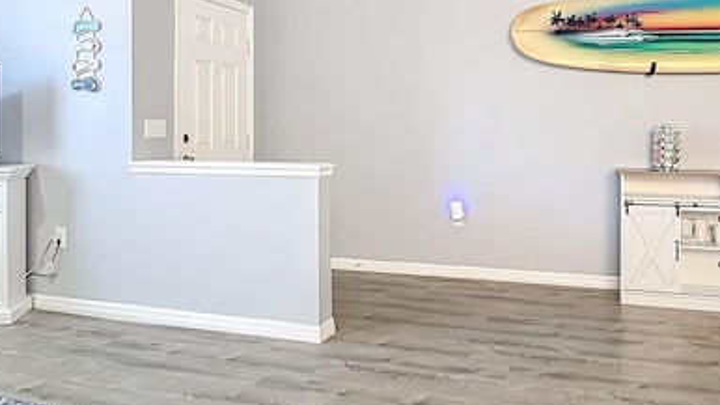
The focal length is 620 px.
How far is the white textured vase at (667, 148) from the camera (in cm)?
434.4
